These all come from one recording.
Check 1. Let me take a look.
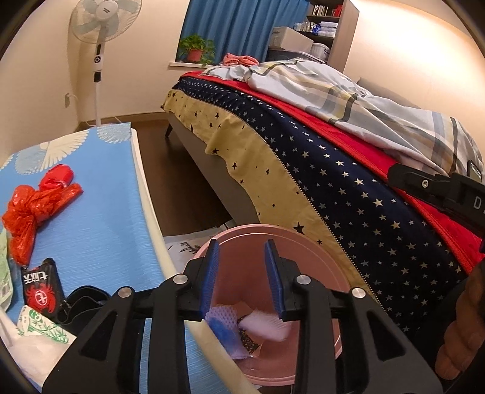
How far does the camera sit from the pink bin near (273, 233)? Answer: Somewhere near 31.7 centimeters.
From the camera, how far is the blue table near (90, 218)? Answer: Estimated at 18.9 centimeters.
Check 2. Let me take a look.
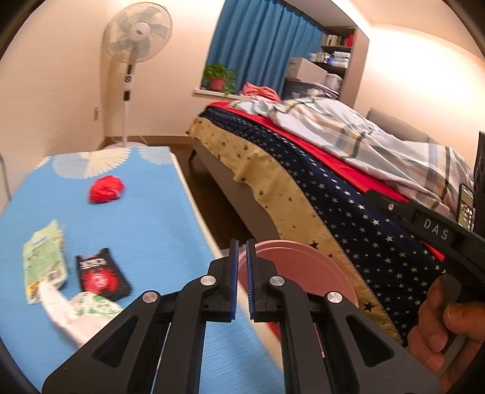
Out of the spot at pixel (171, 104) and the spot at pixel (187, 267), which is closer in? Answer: Should be the spot at pixel (187, 267).
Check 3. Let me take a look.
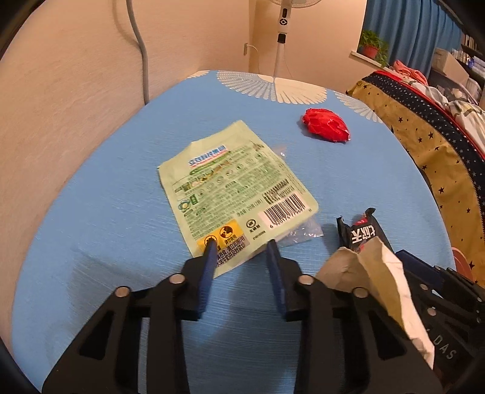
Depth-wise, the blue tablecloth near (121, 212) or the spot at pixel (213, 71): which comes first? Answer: The blue tablecloth near (121, 212).
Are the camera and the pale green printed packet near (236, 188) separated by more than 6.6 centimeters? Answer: yes
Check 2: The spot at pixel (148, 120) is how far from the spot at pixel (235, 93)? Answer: It comes to 111.6 centimeters.
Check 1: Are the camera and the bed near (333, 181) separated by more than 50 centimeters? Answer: no
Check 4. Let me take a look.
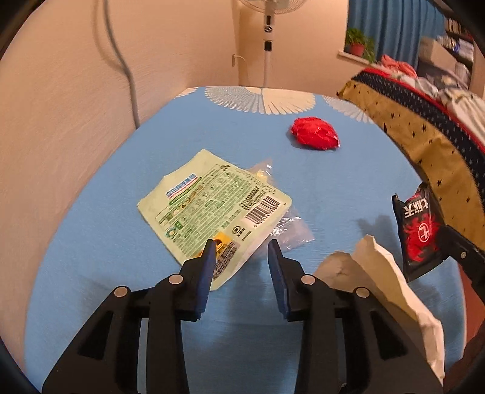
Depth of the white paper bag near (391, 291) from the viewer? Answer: It's about 5.5 centimeters away.
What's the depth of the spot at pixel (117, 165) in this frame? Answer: I'd estimate 20.0 centimeters.
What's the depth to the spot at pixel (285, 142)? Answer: 25.2 centimeters.
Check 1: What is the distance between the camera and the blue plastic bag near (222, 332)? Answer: Somewhere near 32.4 centimeters.
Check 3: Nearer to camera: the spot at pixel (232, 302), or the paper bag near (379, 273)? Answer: The paper bag near (379, 273), by the look of it.
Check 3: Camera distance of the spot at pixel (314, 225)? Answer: The camera is 14.5 centimeters from the spot at pixel (314, 225).
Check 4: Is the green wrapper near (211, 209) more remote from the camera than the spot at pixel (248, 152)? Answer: no
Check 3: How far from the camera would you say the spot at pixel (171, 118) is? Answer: It's 22.7 centimeters away.
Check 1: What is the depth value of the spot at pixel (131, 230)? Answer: Its depth is about 18.9 centimeters.
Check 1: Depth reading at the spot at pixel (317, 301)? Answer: Close to 6.2 centimeters.
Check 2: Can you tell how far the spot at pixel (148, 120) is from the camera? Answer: 128.9 centimeters, roughly.
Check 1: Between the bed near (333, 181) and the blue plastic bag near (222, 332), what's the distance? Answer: roughly 36.5 centimeters
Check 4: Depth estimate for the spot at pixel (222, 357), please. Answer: Maybe 8.6 centimeters.
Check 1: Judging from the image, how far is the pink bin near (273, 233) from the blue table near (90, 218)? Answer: ~28.9 centimeters
